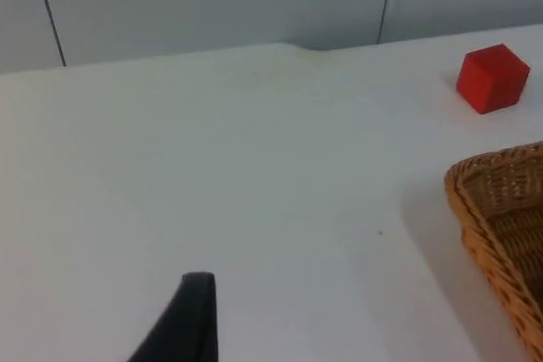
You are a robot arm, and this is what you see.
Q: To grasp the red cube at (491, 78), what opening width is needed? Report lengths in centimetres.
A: Approximately 8 cm
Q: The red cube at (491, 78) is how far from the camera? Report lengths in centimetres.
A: Approximately 63 cm
